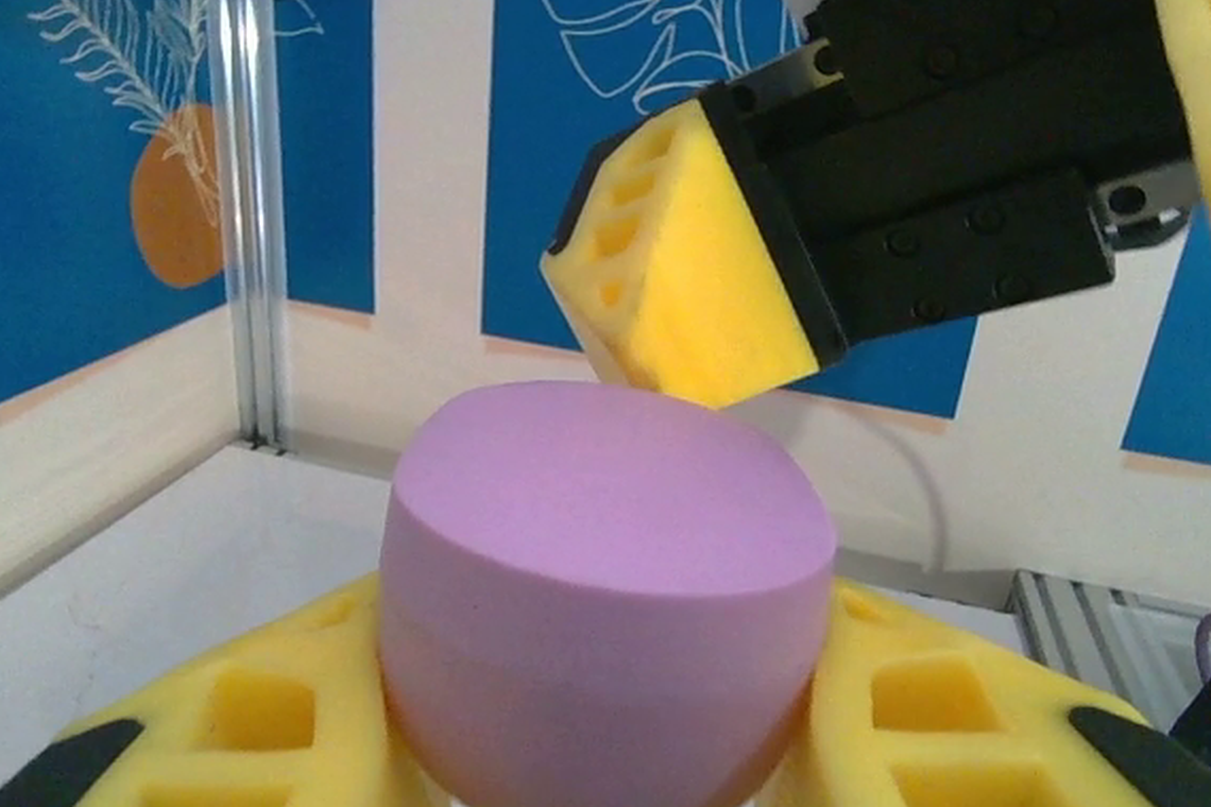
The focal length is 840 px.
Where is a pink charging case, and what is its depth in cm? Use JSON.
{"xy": [610, 555], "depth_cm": 6.0}
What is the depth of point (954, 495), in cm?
69.8
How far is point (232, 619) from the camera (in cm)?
58.2
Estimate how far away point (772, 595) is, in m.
0.060
